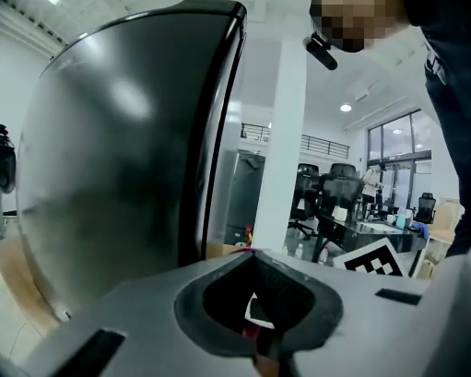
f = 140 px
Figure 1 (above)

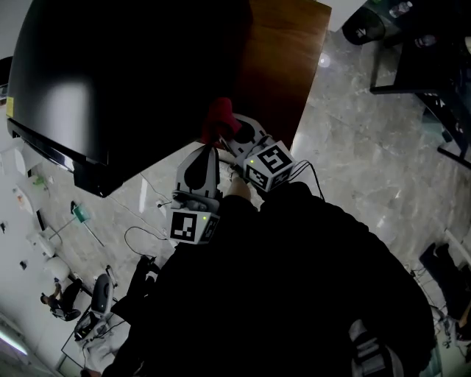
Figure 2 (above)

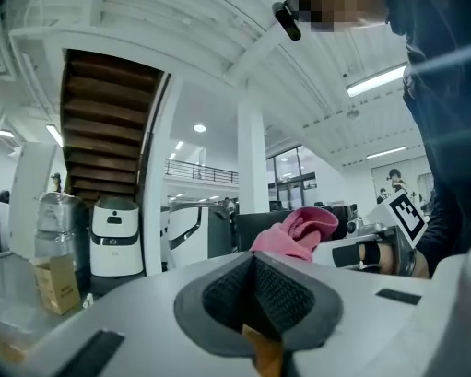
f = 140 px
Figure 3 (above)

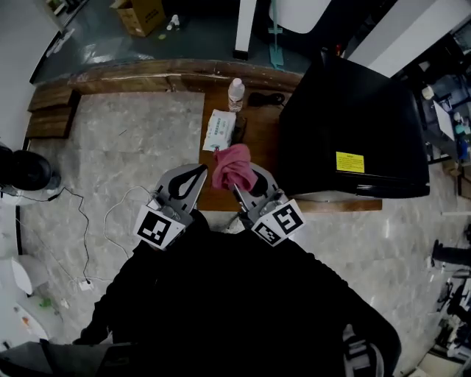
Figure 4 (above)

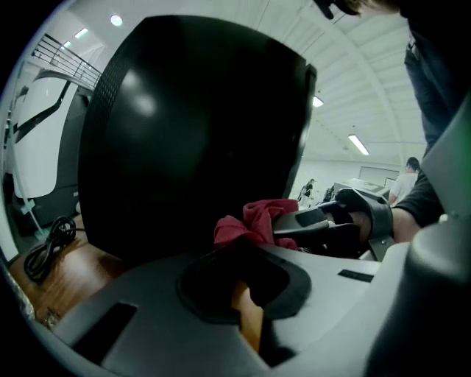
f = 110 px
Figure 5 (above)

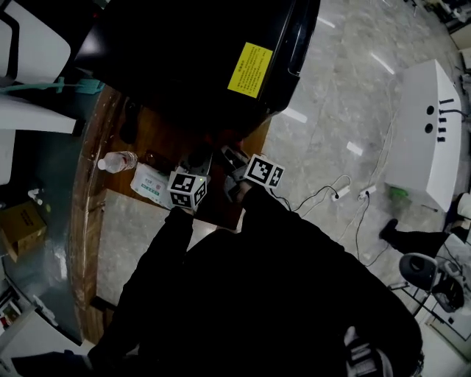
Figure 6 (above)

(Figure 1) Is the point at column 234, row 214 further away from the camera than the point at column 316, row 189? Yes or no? no
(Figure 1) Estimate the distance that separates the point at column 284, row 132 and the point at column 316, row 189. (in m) 1.40
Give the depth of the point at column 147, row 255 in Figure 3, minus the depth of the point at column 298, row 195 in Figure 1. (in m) -1.05
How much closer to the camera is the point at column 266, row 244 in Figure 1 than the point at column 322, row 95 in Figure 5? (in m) 0.66
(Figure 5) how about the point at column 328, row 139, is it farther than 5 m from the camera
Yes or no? no
